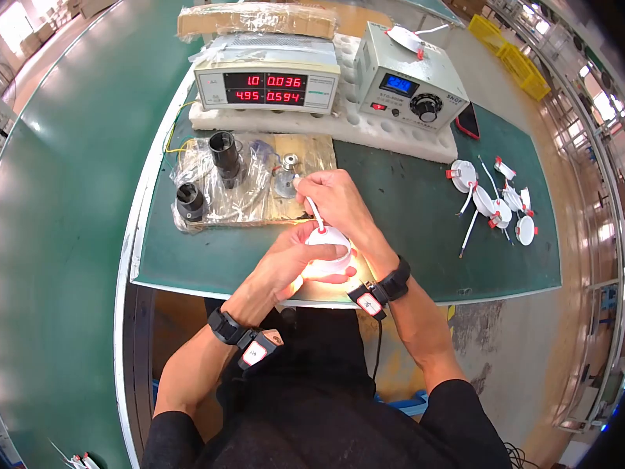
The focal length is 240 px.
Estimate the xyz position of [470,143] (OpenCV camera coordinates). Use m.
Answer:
(0.423, -0.235, 0.499)

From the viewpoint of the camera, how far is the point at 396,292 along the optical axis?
30.9 cm

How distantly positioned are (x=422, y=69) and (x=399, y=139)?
147mm

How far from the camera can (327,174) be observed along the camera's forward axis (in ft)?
1.10

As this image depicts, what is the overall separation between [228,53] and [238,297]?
360mm

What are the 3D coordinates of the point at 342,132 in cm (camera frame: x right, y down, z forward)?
(5.8, -18.5, 40.7)

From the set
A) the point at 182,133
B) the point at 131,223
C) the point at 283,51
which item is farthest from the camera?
the point at 182,133

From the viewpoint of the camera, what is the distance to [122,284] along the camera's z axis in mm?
331

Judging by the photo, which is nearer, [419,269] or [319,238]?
[319,238]

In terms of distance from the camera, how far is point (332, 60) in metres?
0.29

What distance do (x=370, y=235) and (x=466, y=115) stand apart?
541 mm

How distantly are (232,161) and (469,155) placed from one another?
0.55m

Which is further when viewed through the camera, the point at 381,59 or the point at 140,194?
the point at 140,194

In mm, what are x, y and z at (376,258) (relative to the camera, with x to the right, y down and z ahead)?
(85, 31, 309)

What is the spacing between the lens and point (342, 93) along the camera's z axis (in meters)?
0.43

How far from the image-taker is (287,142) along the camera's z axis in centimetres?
40.5

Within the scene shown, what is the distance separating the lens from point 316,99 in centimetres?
32.9

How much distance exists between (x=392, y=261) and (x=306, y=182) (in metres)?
0.16

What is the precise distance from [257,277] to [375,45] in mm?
415

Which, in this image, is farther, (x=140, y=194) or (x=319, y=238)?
(x=140, y=194)

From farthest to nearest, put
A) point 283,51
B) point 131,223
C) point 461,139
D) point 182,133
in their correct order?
point 461,139, point 182,133, point 131,223, point 283,51

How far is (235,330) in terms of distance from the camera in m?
0.28

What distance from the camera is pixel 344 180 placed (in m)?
0.32
